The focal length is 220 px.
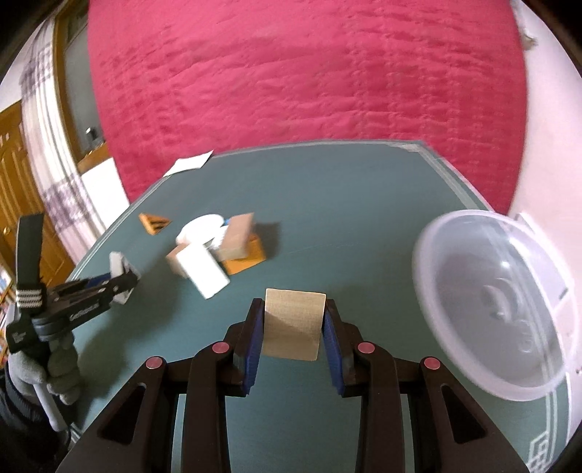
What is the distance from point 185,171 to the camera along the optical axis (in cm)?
57.7

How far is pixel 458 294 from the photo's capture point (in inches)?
6.68

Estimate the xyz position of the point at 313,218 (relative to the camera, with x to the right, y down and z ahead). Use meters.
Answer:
(0.028, -0.037, 0.297)

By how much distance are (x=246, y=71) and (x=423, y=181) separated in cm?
55.9

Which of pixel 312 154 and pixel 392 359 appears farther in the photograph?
pixel 312 154

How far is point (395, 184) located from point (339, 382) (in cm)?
35.0

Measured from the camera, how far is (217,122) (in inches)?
23.78

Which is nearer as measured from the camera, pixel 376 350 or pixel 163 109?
pixel 376 350

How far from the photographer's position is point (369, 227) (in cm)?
26.5

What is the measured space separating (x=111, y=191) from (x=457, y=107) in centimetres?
215.7

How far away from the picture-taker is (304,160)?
469mm

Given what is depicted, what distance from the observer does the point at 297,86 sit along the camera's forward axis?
20.30 inches

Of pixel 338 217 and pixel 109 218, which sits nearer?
pixel 338 217

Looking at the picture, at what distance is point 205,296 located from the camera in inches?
8.71

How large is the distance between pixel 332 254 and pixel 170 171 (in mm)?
610

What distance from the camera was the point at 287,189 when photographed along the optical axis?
0.371 metres

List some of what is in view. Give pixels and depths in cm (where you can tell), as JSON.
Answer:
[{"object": "table", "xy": [346, 204], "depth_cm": 31.2}, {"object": "clear plastic bowl", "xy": [502, 302]}]

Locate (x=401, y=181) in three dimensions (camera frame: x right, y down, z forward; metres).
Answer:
(0.190, -0.113, 0.346)
